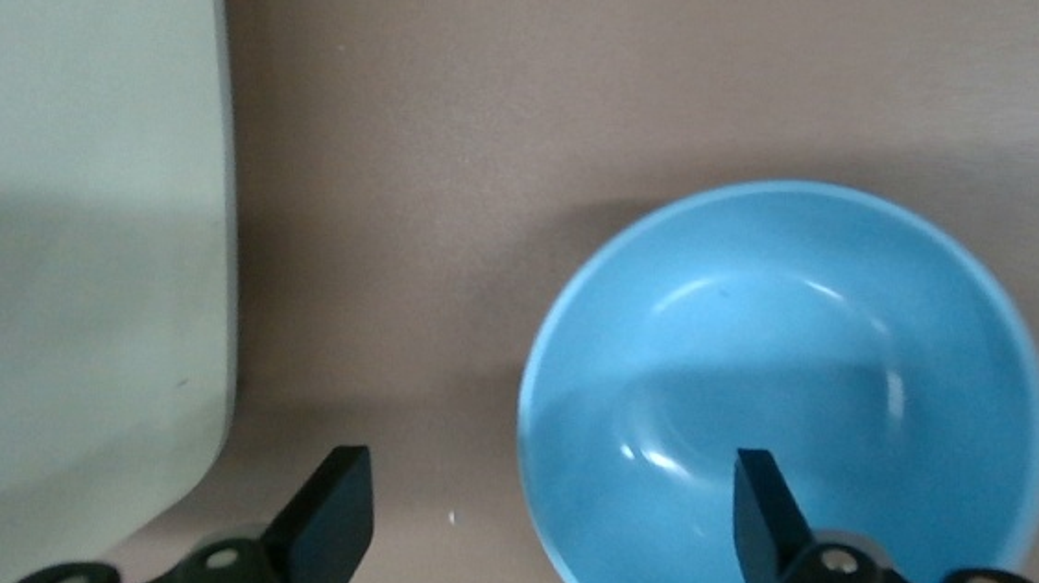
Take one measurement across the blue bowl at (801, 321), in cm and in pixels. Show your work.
Physical size ≈ 13.8 cm
Edge pixels: (522, 479), (1025, 331)
Size in pixels = √((1025 - 522)² + (479 - 331)²) = 524 px
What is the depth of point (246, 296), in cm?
24.3
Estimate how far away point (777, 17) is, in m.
0.231
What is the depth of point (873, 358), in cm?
21.6
